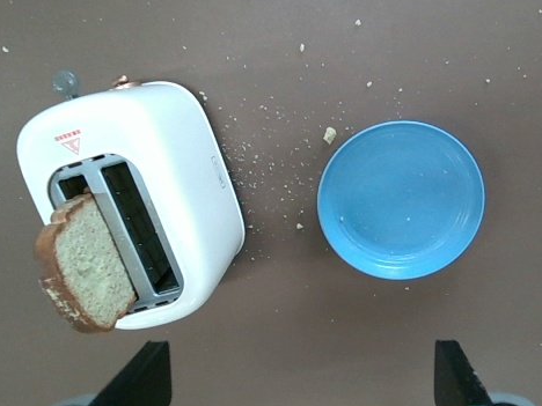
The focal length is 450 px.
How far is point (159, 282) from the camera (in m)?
0.43
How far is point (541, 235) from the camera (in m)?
0.56
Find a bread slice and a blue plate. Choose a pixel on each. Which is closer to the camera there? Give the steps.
Bread slice: at (86, 280), depth ≈ 36.0 cm
Blue plate: at (402, 198), depth ≈ 54.9 cm
Compare the depths: 36.0 < 54.9
Closer: bread slice
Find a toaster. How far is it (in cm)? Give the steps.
Location: (134, 144)
Edges: (93, 93), (184, 316)
Apparent span = sqrt((184 - 93)^2 + (316 - 93)^2) = 241 px
Actual span ≈ 21.5 cm
Depth = focal length * actual span / apparent span = 450 * 21.5 / 241 = 40.1 cm
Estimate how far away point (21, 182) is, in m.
0.56
